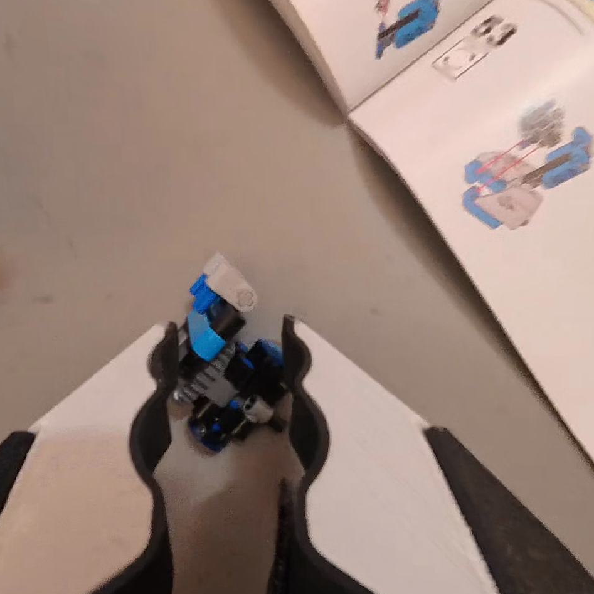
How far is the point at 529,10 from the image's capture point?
167mm

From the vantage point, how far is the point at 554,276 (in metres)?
0.164

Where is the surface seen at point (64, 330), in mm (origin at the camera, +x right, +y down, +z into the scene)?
(-87, 13, 179)

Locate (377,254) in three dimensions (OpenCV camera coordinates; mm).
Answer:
(25, -12, 175)

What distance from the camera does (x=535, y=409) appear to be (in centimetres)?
17.0

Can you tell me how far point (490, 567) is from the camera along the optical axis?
0.067 metres

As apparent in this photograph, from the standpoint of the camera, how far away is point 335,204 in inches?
6.95

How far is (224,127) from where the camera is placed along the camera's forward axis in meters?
0.179

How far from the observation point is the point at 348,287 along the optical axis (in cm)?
17.5

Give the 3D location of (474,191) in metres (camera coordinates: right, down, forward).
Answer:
(0.050, -0.028, 0.161)

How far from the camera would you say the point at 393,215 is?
0.175 metres

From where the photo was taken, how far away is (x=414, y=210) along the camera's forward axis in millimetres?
175
